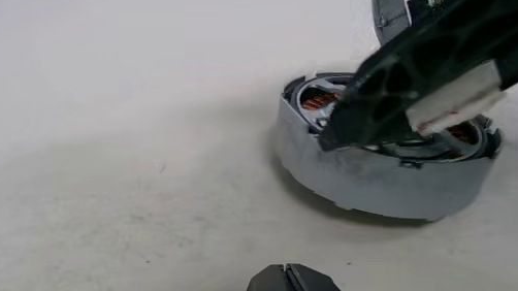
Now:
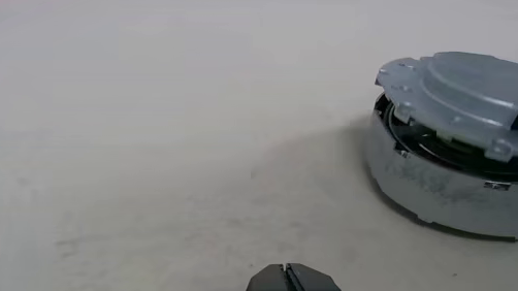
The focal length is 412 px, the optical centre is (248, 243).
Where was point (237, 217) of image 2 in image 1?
[141, 212]
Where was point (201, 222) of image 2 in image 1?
[103, 218]
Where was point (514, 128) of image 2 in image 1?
moved
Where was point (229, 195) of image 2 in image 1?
[135, 190]
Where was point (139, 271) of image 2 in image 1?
[31, 272]
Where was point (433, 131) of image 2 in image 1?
moved
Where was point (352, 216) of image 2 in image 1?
[258, 209]
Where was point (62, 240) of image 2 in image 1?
out of view
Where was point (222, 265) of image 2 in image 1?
[119, 263]
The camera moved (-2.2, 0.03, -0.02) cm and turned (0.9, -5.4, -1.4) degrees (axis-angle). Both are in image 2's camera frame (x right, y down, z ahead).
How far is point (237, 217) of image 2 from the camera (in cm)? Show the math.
In image 1: (141, 212)
Lens distortion: small
Corrected for the turn = (141, 212) rotated by (-0.9, 5.4, 1.4) degrees = (182, 217)
Disparity in x = 182 - 237 = -55 px
Pixels from centre = 182 - 248 = -66 px
Depth = (focal length · move right - pixels from centre · move ahead) / disparity = (412 · (-2.2) - (-66) · (-0.02)) / (-55) = (-906.4 - 1.32) / (-55) = -907.72 / (-55) = 16.5 cm
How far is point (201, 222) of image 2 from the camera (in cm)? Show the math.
In image 1: (103, 218)
Lens distortion: small
Corrected for the turn = (103, 218) rotated by (-0.9, 5.4, 1.4) degrees = (146, 222)
Disparity in x = 146 - 201 = -55 px
Pixels from centre = 146 - 248 = -102 px
Depth = (focal length · move right - pixels from centre · move ahead) / disparity = (412 · (-2.2) - (-102) · (-0.02)) / (-55) = (-906.4 - 2.04) / (-55) = -908.44 / (-55) = 16.5 cm
